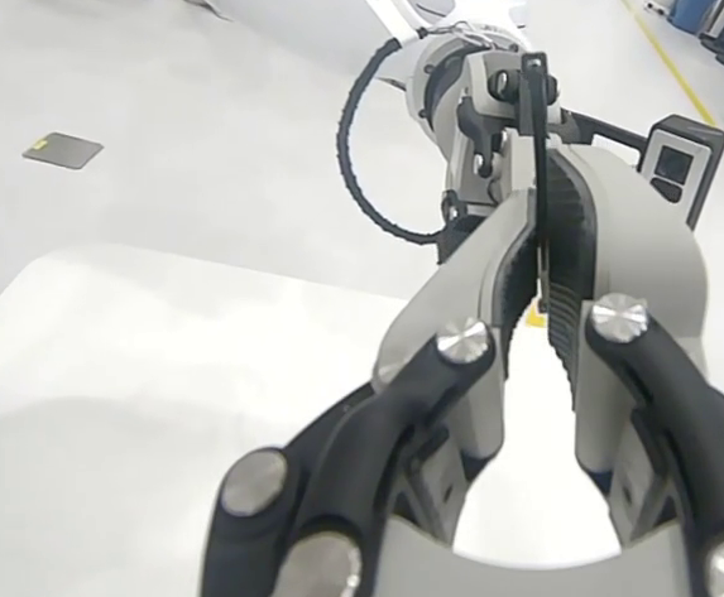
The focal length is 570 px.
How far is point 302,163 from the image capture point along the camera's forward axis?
186.9cm

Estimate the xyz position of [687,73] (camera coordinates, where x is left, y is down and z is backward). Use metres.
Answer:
(-2.353, -1.632, -3.488)

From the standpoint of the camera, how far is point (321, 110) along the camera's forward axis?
6.854ft

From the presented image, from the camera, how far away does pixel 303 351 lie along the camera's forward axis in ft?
1.865

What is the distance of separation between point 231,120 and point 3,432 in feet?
5.247

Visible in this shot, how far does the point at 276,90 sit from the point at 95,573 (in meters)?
1.908

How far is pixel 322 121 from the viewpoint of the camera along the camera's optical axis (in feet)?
6.686

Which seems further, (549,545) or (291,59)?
(291,59)

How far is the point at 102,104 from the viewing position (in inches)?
72.99

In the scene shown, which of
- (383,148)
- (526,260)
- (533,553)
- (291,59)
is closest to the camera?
(526,260)

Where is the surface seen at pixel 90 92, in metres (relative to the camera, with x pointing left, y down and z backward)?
(0.762, -0.627, -1.880)

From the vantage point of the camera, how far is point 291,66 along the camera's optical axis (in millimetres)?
2254

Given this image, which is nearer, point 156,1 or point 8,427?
point 8,427

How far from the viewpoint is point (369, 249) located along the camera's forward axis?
1.682 metres

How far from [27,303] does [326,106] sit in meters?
1.717

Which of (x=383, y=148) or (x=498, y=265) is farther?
(x=383, y=148)

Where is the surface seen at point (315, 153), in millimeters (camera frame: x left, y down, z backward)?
(143, -483, -1914)

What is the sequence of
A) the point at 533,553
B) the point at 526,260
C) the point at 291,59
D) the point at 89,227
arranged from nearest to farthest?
the point at 526,260
the point at 533,553
the point at 89,227
the point at 291,59

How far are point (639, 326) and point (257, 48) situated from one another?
2.441 m

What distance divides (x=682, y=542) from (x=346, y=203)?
1755 millimetres

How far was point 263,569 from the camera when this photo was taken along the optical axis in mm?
75

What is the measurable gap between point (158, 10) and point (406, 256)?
1.444 meters

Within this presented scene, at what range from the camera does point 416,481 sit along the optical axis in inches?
3.25
